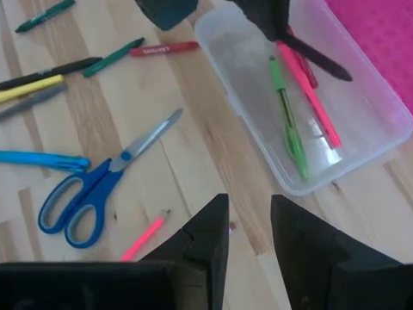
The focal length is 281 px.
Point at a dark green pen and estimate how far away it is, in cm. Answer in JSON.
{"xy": [110, 56], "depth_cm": 33.9}
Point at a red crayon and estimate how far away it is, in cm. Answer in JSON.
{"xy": [153, 50], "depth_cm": 33.4}
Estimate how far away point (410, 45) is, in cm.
30.0
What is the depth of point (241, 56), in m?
0.320
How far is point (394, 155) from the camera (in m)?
0.280
